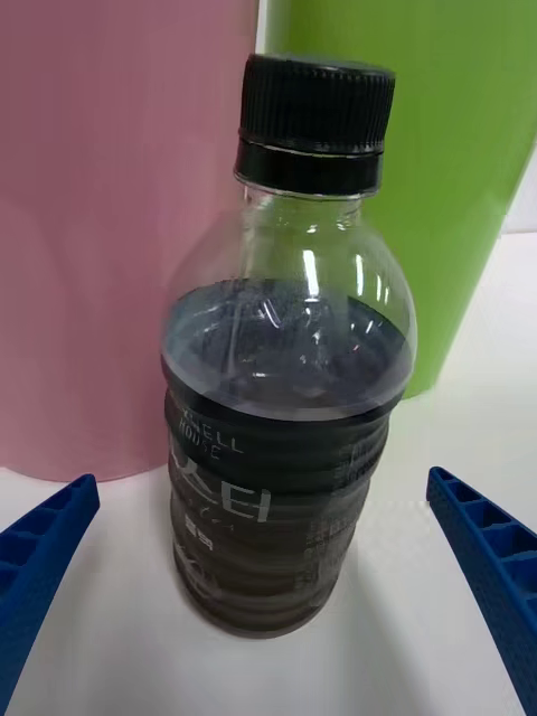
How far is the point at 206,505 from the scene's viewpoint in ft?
0.404

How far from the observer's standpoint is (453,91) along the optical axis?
18.2 cm

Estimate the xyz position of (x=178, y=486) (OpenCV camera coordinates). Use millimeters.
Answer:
(-27, 38, 134)

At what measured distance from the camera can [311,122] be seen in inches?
3.14

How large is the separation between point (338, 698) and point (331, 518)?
78 millimetres

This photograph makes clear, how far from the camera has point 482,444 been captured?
267mm

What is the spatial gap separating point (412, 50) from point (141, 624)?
250mm

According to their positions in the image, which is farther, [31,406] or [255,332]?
[31,406]

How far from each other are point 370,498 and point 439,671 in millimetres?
80

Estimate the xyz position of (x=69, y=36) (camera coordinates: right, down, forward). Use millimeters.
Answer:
(-52, -85, 115)

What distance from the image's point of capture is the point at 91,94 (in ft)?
0.407

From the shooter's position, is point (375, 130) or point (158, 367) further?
point (158, 367)

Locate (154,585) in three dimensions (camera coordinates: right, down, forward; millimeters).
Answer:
(-46, 93, 180)

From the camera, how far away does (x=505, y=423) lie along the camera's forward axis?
0.285 meters

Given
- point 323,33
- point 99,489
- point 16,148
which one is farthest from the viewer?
point 99,489

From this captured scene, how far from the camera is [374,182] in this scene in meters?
0.093

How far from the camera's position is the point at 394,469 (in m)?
0.244

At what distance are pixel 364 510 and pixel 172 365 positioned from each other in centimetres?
15.4

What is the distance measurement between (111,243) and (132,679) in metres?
0.152

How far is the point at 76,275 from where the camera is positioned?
0.505 ft

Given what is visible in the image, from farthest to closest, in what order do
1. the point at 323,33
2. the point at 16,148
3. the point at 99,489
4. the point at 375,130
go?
1. the point at 99,489
2. the point at 323,33
3. the point at 16,148
4. the point at 375,130

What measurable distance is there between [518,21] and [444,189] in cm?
6.4

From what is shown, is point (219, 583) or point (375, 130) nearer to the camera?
point (375, 130)
